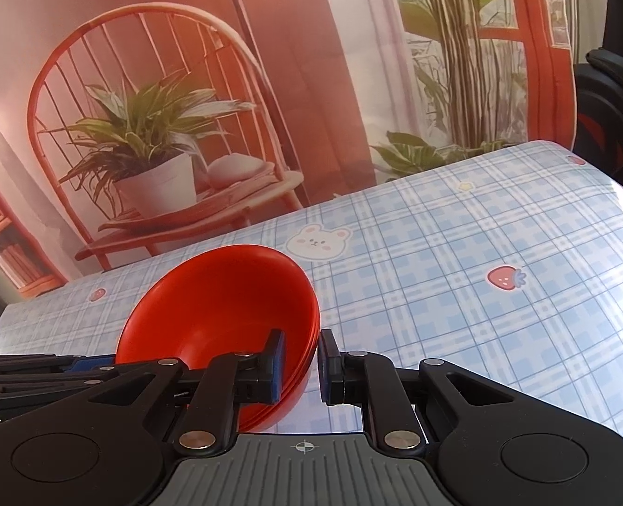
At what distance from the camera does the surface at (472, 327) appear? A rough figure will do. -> 0.22 meters
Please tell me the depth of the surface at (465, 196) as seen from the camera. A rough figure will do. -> 0.33 meters
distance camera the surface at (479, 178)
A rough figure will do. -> 0.35 meters
